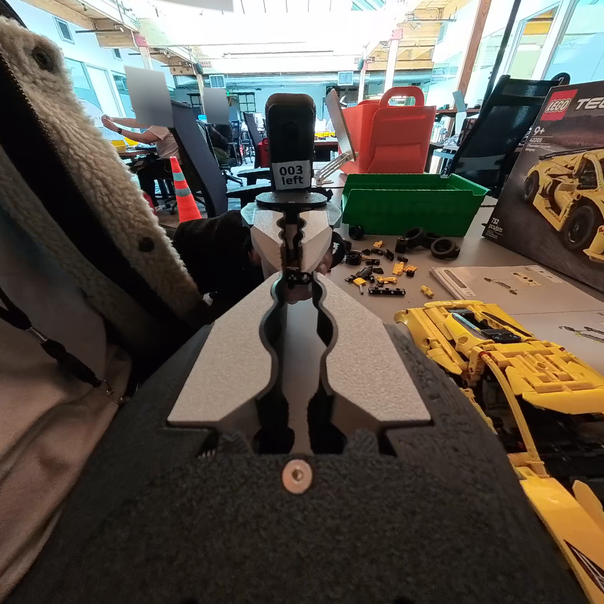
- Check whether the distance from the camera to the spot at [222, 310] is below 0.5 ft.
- no
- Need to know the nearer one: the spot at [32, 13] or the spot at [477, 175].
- Pretty sure it's the spot at [477, 175].
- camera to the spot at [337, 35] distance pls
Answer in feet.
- About 15.6 ft from the camera.
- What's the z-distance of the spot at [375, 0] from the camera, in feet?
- About 15.1 ft from the camera.
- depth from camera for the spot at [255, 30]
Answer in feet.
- Its depth is about 15.1 ft.
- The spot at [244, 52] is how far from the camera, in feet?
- Roughly 16.2 ft.
